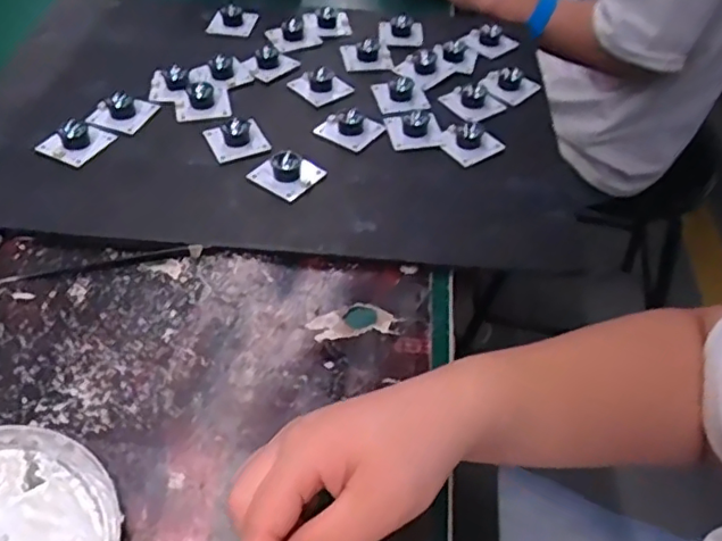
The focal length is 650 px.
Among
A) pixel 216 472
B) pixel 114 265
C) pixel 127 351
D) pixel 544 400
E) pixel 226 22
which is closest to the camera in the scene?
pixel 544 400

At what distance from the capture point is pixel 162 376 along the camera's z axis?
37.3 centimetres

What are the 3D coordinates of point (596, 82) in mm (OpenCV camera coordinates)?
(310, -248, 852)

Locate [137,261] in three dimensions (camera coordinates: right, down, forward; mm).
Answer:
(-149, -6, 429)

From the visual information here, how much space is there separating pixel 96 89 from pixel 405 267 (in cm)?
32.6

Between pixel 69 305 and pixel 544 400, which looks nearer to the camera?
pixel 544 400

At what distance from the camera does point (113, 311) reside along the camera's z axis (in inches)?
15.87

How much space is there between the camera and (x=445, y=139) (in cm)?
51.9

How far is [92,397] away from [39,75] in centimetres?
34.7

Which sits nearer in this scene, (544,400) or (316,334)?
(544,400)

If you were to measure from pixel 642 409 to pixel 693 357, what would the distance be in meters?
0.042

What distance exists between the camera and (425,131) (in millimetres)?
525

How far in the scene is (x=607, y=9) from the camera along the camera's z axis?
2.261ft

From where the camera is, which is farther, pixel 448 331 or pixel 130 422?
pixel 448 331

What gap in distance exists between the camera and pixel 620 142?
83.1 centimetres

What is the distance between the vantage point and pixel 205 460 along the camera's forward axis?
1.113 ft

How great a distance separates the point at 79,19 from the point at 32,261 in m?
0.333

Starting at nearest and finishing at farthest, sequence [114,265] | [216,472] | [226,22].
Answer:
[216,472], [114,265], [226,22]

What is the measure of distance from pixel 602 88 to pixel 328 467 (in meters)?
0.740

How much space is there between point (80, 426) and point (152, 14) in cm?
46.3

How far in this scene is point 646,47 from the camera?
2.231 ft

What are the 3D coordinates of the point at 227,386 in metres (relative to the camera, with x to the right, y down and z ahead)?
(-0.076, 0.067, 0.369)

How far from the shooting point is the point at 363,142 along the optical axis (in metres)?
0.513
